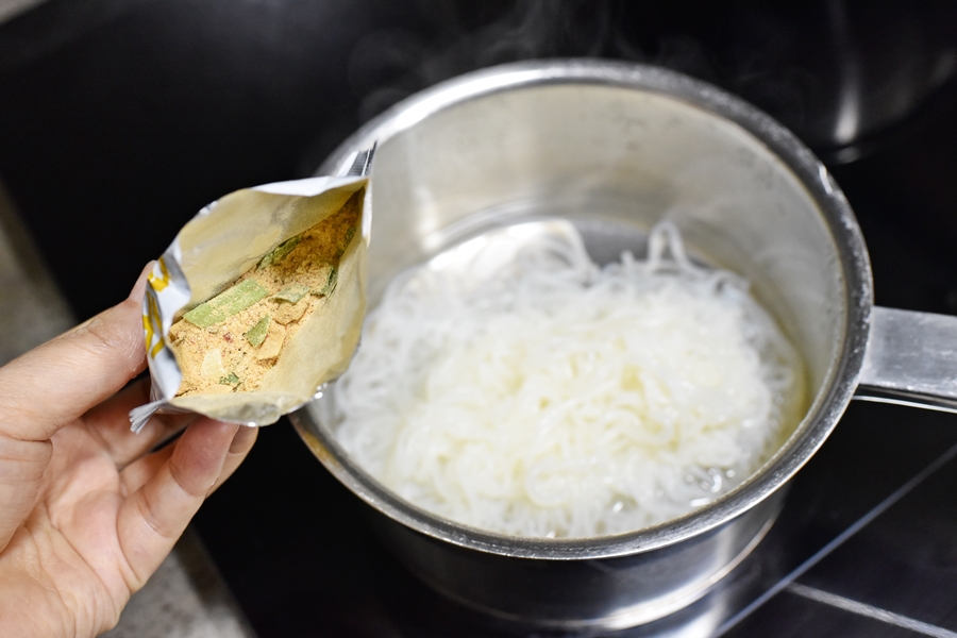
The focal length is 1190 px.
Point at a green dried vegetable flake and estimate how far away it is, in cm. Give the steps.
Location: (227, 303)
Edges: (188, 321), (264, 286)
Size in pixels = √((264 − 188)² + (321 − 286)²) = 84 px
True size ≈ 2.0 cm
Depth = focal length × true size / size in pixels = 1190 × 2.0 / 84 = 28.3 cm
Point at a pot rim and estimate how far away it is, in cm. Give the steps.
Location: (818, 407)
Edges: (524, 556), (724, 93)
Size in pixels = √((724 − 524)² + (556 − 93)²) = 504 px
True size ≈ 13.7 cm
Depth = focal length × true size / size in pixels = 1190 × 13.7 / 504 = 32.3 cm
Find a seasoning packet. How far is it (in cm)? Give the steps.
Location: (259, 299)
Edges: (138, 431), (372, 150)
Size in pixels = √((372 − 138)² + (431 − 150)²) = 366 px
True size ≈ 8.7 cm
Depth = focal length × true size / size in pixels = 1190 × 8.7 / 366 = 28.3 cm
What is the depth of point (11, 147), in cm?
42.7
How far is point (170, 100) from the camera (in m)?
0.436
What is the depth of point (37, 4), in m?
0.446
